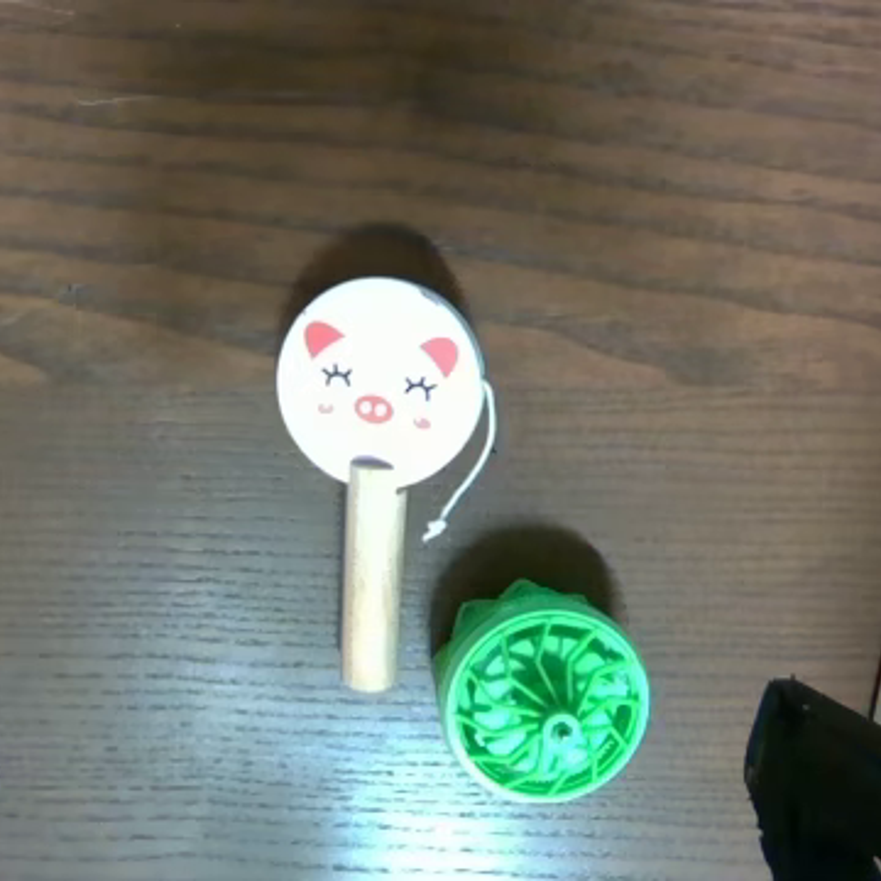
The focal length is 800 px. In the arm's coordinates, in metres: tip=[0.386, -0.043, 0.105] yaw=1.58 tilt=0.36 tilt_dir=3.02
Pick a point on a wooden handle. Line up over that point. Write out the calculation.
Wooden handle: pixel (378, 500)
Spot straight below the gripper: (333, 525)
Gap right in the image ≈ 0.010 m
Gap up in the image ≈ 0.010 m
Image right, in the arm's axes = (cos(yaw), sin(yaw)) = (cos(1.58), sin(1.58)) = (-0.009, 1.000)
Image up, in the arm's axes = (-sin(yaw), cos(yaw)) = (-1.000, -0.009)
Move = gap right × image right + gap up × image up = 0.010 × (-0.009, 1.000) + 0.010 × (-1.000, -0.009) = (-0.010, 0.010) m
Goal = tip + move = (0.386, -0.043) + (-0.010, 0.010) = (0.376, -0.033) m
Length of the move = √((-0.010)² + 0.010²) = 0.014 m
Lined up before the move (within 0.02 m)? 0.014 < 0.02, so yes
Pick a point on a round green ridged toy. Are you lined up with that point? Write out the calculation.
Round green ridged toy: pixel (539, 674)
Spot straight below the gripper: (333, 525)
Gap right in the image ≈ 0.049 m
Gap up in the image ≈ -0.031 m
Image right, in the arm's axes = (cos(yaw), sin(yaw)) = (cos(1.58), sin(1.58)) = (-0.009, 1.000)
Image up, in the arm's axes = (-sin(yaw), cos(yaw)) = (-1.000, -0.009)
Move = gap right × image right + gap up × image up = 0.049 × (-0.009, 1.000) + (-0.031) × (-1.000, -0.009) = (0.031, 0.049) m
Goal = tip + move = (0.386, -0.043) + (0.031, 0.049) = (0.417, 0.006) m
Length of the move = √(0.031² + 0.049²) = 0.058 m
Lined up (within 0.02 m)? 0.058 ≥ 0.02, so no
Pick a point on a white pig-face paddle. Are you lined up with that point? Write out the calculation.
White pig-face paddle: pixel (382, 390)
Spot straight below the gripper: (333, 525)
Gap right in the image ≈ 0.011 m
Gap up in the image ≈ 0.036 m
Image right, in the arm's axes = (cos(yaw), sin(yaw)) = (cos(1.58), sin(1.58)) = (-0.009, 1.000)
Image up, in the arm's axes = (-sin(yaw), cos(yaw)) = (-1.000, -0.009)
Move = gap right × image right + gap up × image up = 0.011 × (-0.009, 1.000) + 0.036 × (-1.000, -0.009) = (-0.036, 0.011) m
Goal = tip + move = (0.386, -0.043) + (-0.036, 0.011) = (0.350, -0.032) m
Length of the move = √((-0.036)² + 0.011²) = 0.038 m
Lined up (within 0.02 m)? 0.038 ≥ 0.02, so no
